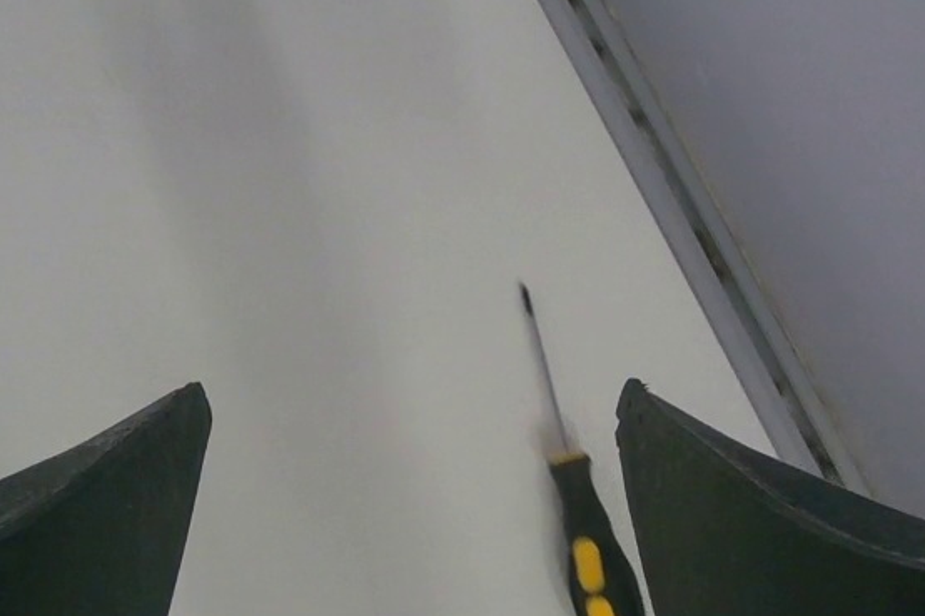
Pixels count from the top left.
Q: Would the aluminium rail at (690, 217) be in the half of this photo touching the neighbouring image if the neighbour went on the right?
A: Yes.
Q: Is a left pan the correct fix for the aluminium rail at (690, 217) being off-centre?
A: No.
Q: Which is safer from a crop that removes the top part of the photo, the screwdriver at (590, 556) or the aluminium rail at (690, 217)?
A: The screwdriver.
